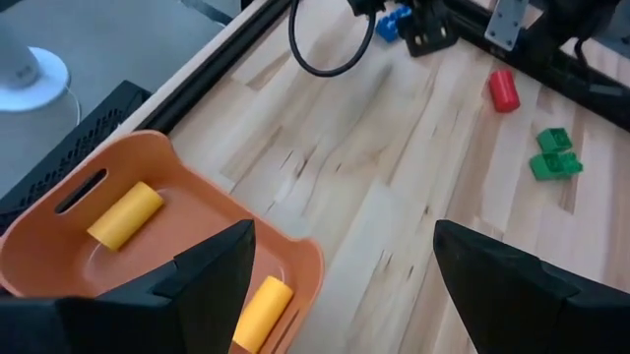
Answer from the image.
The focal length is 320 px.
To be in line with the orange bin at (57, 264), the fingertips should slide 21.9 cm left.
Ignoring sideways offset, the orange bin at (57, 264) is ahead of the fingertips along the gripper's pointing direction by 11.7 cm.
